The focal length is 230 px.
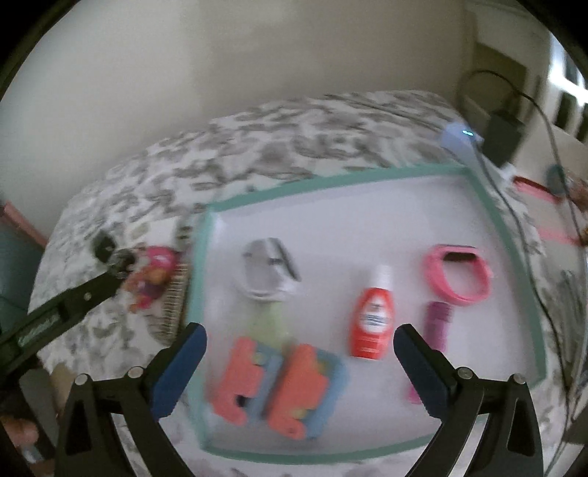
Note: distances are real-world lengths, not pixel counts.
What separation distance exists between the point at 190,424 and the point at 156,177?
0.39 metres

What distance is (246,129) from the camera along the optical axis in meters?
0.34

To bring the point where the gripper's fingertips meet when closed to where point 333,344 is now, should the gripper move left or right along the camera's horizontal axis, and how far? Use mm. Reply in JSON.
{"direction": "right", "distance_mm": 26}

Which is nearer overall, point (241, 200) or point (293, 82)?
point (241, 200)

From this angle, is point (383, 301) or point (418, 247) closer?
point (383, 301)

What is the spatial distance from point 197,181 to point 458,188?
1.116 ft

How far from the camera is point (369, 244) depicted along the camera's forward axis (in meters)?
0.19

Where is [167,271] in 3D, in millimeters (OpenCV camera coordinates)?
(-137, 13, 208)

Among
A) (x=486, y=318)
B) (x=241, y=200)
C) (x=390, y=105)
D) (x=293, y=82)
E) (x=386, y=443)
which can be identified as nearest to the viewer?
(x=386, y=443)

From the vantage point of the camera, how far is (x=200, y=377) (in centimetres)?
16.0

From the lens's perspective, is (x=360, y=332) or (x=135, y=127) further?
(x=135, y=127)

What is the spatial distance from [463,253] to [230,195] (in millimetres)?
258

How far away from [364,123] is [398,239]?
20.7 centimetres

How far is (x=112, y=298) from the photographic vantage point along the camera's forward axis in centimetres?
23.5

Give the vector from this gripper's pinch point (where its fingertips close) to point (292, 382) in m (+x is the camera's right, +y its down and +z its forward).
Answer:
(-0.005, 0.046, 0.007)

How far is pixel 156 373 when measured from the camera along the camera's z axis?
61mm

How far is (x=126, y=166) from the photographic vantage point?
0.42m

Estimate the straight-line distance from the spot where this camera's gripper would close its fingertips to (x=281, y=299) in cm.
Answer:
4.8

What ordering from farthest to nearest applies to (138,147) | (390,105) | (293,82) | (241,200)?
1. (138,147)
2. (293,82)
3. (390,105)
4. (241,200)

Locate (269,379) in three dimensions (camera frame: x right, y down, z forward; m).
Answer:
(-0.020, 0.086, 0.143)

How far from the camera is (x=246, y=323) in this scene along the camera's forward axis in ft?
0.60

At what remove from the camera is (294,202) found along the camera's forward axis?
226mm

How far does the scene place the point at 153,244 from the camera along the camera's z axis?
0.22 m

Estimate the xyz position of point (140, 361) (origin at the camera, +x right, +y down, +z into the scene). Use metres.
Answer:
(-0.174, 0.114, 0.186)

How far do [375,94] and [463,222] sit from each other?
0.32 meters

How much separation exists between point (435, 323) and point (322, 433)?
11.9 centimetres

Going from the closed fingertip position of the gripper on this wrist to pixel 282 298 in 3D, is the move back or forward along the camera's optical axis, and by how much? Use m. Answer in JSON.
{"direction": "forward", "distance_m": 0.046}
